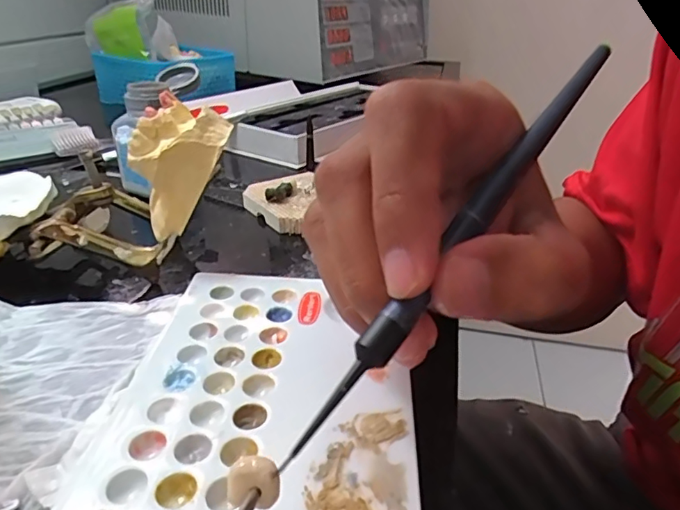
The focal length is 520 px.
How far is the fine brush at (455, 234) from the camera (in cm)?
13.7
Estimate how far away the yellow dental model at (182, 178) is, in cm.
23.9
